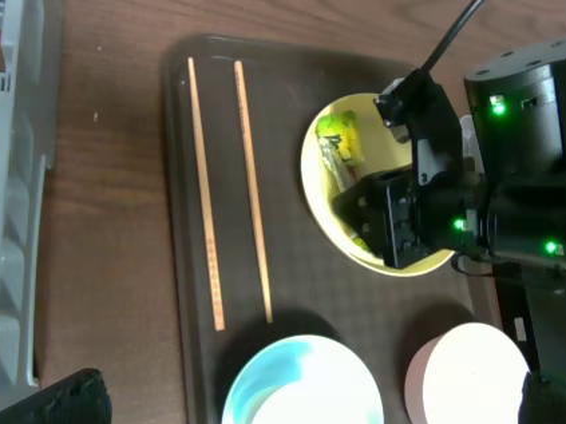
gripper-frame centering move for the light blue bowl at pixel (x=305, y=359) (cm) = 0.3 left / 14.3 down
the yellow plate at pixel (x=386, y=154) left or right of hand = right
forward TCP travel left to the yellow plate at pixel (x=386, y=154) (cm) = 36.6
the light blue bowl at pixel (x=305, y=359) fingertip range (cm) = 22.6
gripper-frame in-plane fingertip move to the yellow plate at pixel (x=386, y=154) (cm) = 7.7 right / 4.2 down
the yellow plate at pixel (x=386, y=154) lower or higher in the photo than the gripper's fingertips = higher
